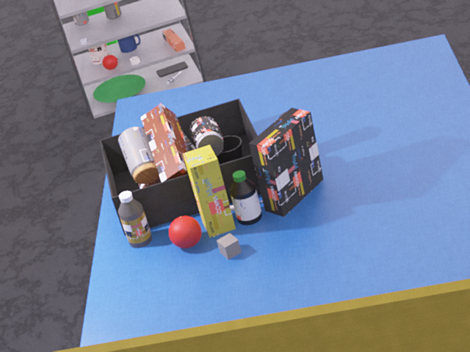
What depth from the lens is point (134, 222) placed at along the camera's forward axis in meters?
2.282

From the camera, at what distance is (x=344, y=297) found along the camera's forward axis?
202.7 centimetres

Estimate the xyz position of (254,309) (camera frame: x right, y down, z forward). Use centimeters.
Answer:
(4.3, 29.4, 205.4)

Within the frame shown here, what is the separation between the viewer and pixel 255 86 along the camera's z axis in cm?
287.5

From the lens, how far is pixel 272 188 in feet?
7.437

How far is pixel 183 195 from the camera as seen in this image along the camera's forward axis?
7.730 feet

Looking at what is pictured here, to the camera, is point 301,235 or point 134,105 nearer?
point 301,235

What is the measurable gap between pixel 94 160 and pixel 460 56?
1613mm

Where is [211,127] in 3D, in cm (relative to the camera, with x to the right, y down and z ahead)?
(-6.2, -12.4, 242.1)

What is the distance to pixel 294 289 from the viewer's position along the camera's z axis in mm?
2081

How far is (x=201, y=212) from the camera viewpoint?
227.9 centimetres

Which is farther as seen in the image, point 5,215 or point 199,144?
point 5,215

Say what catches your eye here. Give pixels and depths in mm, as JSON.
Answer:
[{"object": "block", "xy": [228, 246], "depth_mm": 2198}]

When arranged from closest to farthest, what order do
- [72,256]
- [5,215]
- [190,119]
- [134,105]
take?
[190,119] < [134,105] < [72,256] < [5,215]

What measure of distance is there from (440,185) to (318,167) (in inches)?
12.03

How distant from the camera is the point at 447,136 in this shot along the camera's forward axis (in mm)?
2445

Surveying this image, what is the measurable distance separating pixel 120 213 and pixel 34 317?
1029mm

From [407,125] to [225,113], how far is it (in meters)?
0.499
